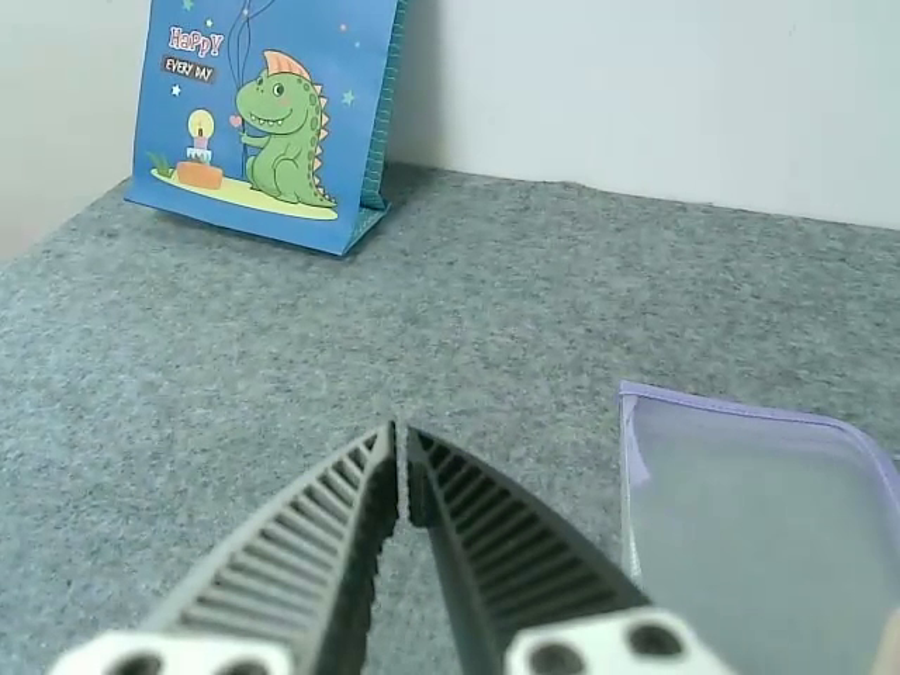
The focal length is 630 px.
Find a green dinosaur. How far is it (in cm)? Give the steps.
Position in the image: (290, 121)
Opposite edges: (276, 51), (290, 201)
Span in pixels = sqrt((290 - 276)**2 + (201 - 51)**2) = 151 px
Real span ~ 10.2 cm
Distance = focal length * real span / span in pixels = 630 * 10.2 / 151 = 42.6 cm
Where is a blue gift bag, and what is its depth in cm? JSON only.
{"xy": [352, 85], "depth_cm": 43.2}
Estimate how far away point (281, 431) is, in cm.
34.4
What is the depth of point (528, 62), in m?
0.47
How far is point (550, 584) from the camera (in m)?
0.09
